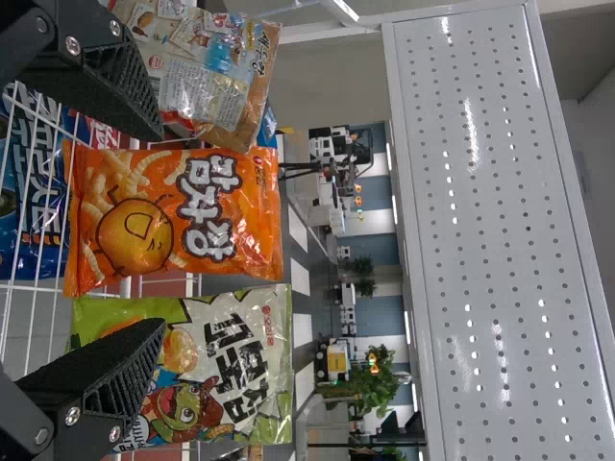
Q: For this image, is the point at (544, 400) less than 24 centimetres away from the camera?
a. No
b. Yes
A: a. No
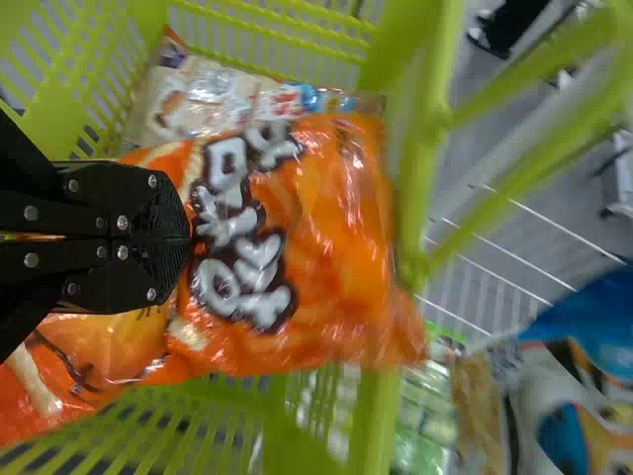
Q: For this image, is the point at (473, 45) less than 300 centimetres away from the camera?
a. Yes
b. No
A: a. Yes
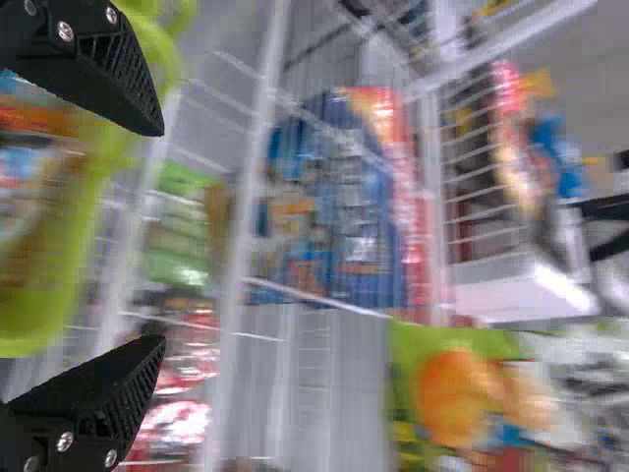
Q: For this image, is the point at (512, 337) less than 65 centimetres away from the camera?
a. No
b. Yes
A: b. Yes
